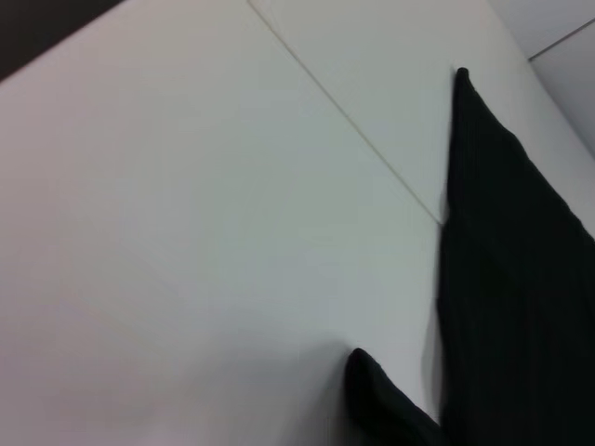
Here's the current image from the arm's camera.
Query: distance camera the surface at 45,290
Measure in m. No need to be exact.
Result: It's roughly 0.18 m from the lens.
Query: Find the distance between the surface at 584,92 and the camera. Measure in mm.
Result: Its depth is about 886 mm.
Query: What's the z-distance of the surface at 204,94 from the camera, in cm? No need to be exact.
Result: Depth: 29 cm.
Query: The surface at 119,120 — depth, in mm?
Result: It's roughly 239 mm from the lens.
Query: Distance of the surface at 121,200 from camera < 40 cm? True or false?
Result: True.
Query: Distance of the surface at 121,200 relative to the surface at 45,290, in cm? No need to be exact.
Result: My estimate is 5 cm.
